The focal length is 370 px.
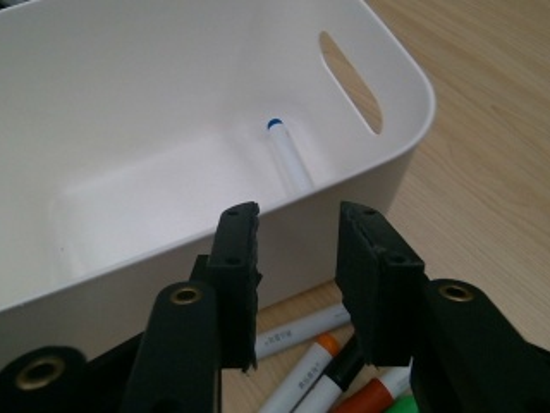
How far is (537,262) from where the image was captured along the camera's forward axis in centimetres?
26.3

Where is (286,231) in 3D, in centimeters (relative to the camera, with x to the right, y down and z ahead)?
(0.4, 1.0, 14.9)

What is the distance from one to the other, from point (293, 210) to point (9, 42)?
0.213 meters

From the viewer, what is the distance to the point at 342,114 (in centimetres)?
24.6

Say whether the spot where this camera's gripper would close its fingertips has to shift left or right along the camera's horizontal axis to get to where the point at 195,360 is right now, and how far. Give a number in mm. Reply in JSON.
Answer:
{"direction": "left", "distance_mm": 18}

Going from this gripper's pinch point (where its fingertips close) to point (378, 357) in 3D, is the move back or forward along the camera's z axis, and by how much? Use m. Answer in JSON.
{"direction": "back", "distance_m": 0.034}

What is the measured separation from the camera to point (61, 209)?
0.302 meters

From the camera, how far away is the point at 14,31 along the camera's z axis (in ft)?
0.715

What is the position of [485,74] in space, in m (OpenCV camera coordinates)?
(0.197, -0.123, 0.352)

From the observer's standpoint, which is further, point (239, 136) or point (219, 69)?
point (239, 136)

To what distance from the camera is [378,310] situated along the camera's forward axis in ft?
0.249

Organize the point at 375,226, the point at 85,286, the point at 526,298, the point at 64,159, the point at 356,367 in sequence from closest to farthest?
the point at 375,226
the point at 85,286
the point at 356,367
the point at 526,298
the point at 64,159

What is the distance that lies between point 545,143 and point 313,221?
268mm

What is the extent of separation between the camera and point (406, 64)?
0.537 ft

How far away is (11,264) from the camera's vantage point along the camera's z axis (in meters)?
0.248

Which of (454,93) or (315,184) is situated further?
(454,93)

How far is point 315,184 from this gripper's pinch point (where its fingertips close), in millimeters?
181

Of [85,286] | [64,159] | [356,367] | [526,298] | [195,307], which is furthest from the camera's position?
[64,159]

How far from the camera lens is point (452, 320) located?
0.063 meters

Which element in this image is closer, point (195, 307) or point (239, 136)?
point (195, 307)

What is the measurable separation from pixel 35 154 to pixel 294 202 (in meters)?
0.245

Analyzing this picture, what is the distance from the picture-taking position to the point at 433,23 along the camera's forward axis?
392mm

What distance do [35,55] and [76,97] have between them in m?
0.036

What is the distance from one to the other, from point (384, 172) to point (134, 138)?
230 millimetres

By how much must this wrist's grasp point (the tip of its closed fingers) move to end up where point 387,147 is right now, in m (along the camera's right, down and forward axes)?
(0.054, -0.038, 0.088)

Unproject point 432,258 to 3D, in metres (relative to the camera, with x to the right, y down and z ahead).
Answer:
(0.112, 0.038, 0.270)

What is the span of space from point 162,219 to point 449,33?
0.338 metres
